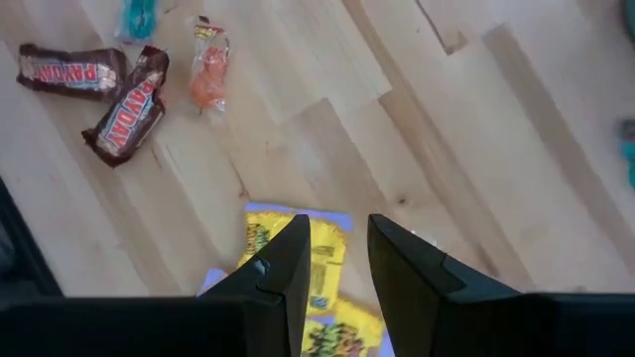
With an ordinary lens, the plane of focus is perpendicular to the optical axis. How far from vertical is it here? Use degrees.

83

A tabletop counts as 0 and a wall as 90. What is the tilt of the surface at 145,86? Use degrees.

13

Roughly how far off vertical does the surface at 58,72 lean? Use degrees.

76

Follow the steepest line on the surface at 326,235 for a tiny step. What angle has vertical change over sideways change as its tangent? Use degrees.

14

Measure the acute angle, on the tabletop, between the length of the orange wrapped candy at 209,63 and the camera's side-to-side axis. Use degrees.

87

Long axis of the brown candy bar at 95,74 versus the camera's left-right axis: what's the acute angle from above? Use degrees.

6

